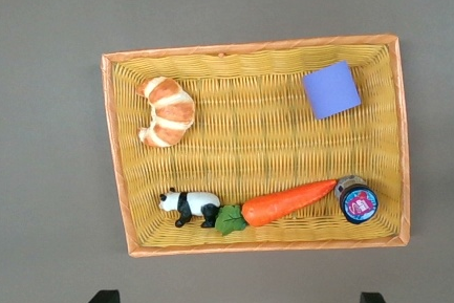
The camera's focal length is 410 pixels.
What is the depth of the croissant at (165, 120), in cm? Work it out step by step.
True size ≈ 9.5 cm
Edge pixels: (164, 77), (167, 145)
Size in the image = √((167 - 164)² + (145 - 77)²) = 68 px
Depth = focal length × true size / size in the image = 410 × 9.5 / 68 = 57.3 cm
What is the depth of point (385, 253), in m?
0.624
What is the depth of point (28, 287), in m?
0.658
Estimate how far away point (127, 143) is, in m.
0.581
